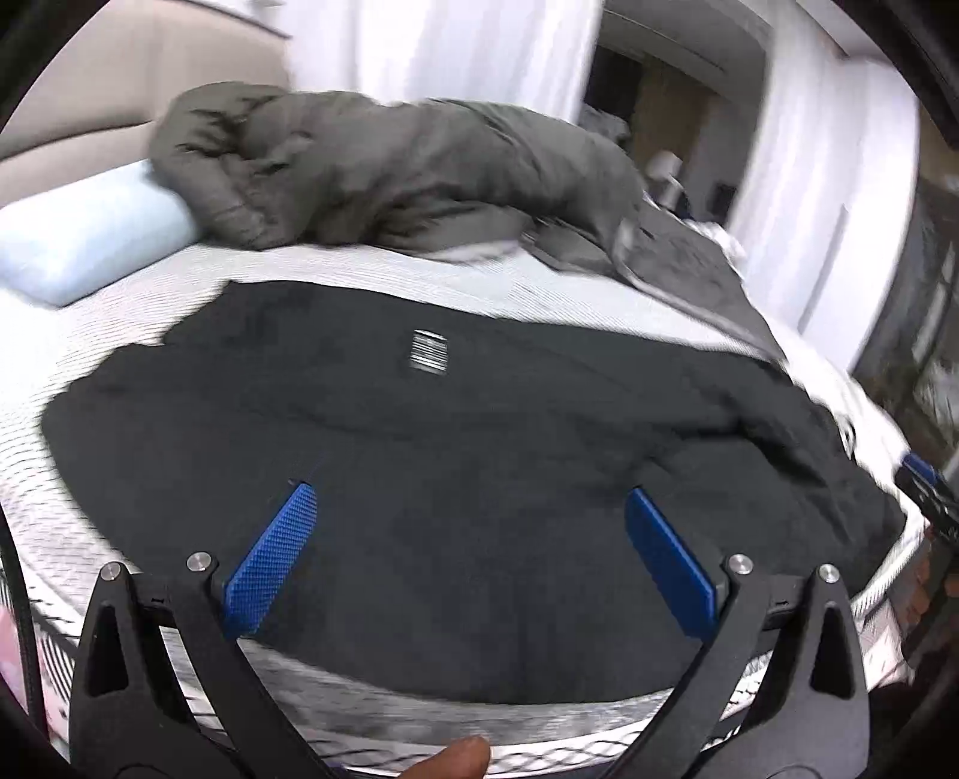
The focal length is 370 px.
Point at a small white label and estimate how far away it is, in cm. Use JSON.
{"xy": [429, 352], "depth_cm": 36.7}
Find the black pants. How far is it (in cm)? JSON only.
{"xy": [456, 456], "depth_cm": 25.5}
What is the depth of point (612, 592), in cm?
18.6
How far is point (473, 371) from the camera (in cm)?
35.6
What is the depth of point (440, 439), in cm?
26.6
